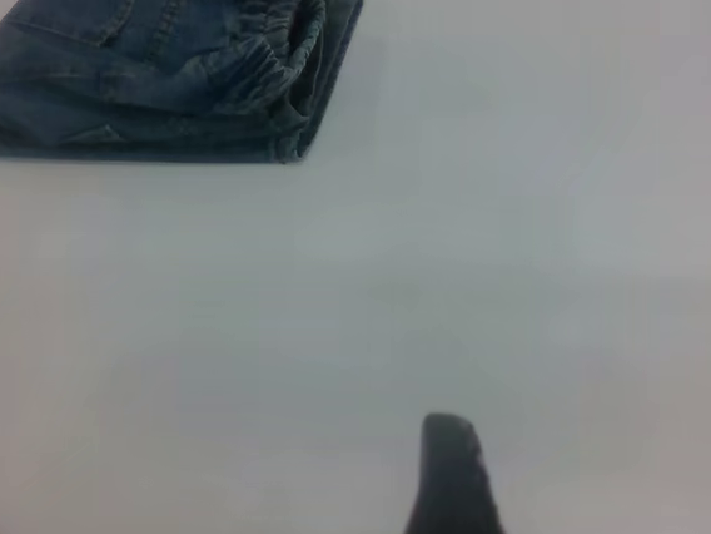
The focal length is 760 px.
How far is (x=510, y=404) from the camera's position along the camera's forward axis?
43.7cm

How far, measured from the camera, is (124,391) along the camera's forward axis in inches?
17.69

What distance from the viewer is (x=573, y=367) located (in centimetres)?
44.8

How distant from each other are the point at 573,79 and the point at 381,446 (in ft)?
1.05

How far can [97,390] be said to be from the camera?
0.45 metres

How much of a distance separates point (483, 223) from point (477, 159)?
0.185ft

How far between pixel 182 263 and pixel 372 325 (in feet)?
0.44

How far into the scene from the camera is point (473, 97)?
573 millimetres

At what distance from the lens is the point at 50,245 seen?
1.671ft

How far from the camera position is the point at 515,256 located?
0.49m

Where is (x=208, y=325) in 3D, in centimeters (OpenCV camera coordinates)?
(-9.2, 3.6, 47.2)

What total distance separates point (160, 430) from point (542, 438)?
0.21 m

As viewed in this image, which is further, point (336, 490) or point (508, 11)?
point (508, 11)

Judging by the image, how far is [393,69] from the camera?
592 millimetres

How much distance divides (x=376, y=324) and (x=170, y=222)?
0.528 ft

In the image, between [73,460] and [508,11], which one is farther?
[508,11]

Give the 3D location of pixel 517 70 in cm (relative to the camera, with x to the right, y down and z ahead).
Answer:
(12.3, -14.9, 58.6)

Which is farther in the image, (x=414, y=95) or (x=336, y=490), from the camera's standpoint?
(x=414, y=95)

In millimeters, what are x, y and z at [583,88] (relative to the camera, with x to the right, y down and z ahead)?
(169, -132, 572)

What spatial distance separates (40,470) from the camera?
1.389ft

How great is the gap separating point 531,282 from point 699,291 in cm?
9.9
